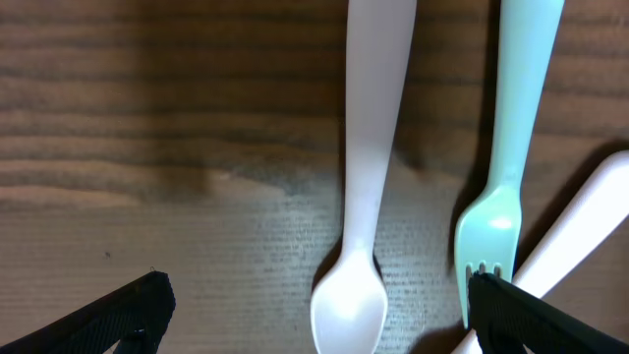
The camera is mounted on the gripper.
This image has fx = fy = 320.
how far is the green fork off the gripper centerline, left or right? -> right by 6.8 cm
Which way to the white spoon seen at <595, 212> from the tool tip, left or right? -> right
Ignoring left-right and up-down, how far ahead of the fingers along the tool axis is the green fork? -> 3.3 cm
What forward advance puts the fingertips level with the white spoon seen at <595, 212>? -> 3.3 cm
